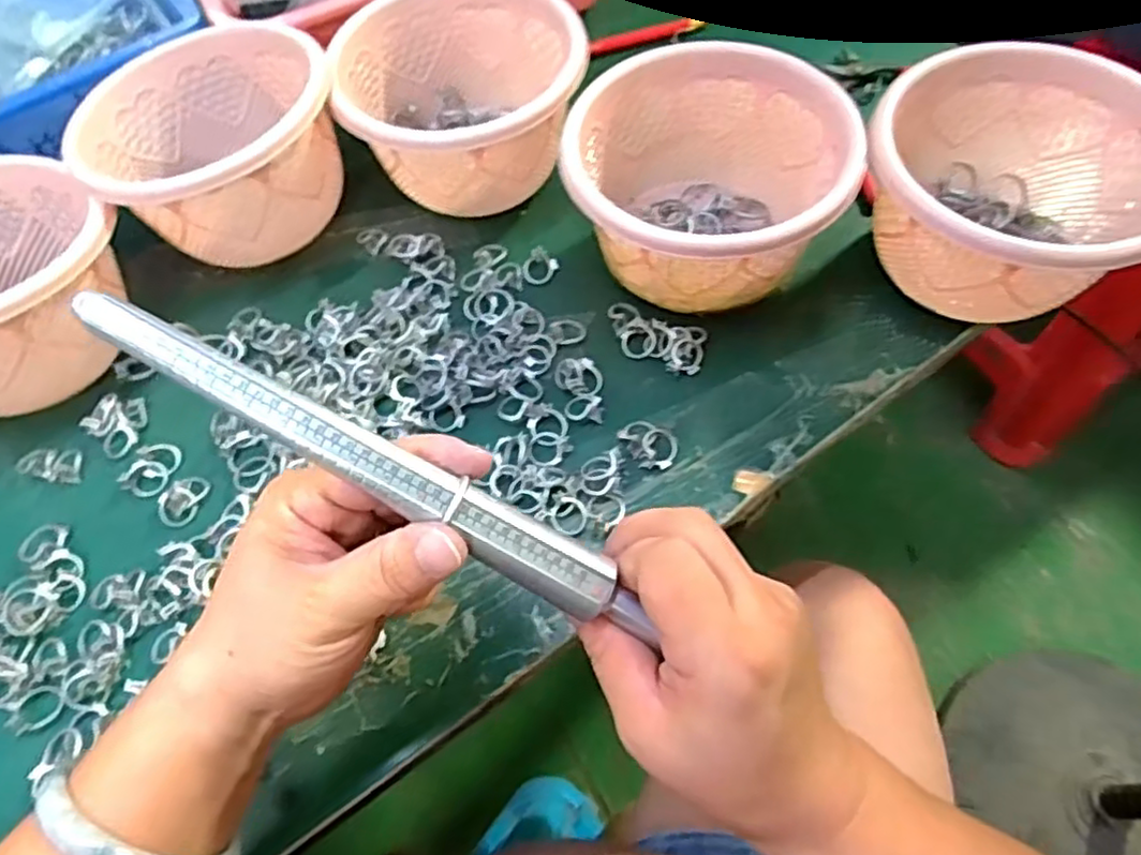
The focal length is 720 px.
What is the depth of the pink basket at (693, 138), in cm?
39.7
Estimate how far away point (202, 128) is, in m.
0.39
